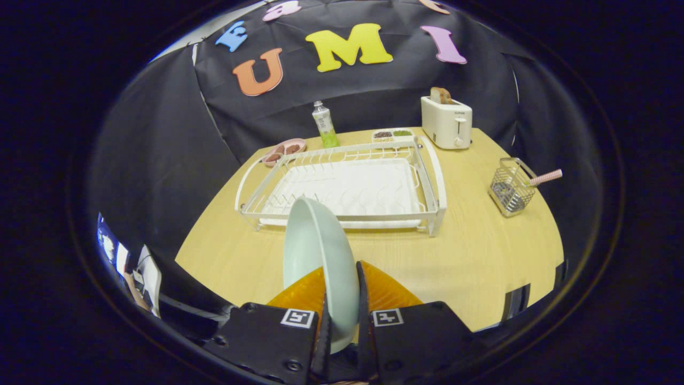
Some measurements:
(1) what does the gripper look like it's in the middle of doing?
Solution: putting a plate in the dish rack
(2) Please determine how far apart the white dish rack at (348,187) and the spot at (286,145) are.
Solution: 503 mm
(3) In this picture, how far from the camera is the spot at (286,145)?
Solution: 761 mm
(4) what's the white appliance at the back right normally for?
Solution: toasting bread
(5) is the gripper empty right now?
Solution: no, it's holding a pale green dish
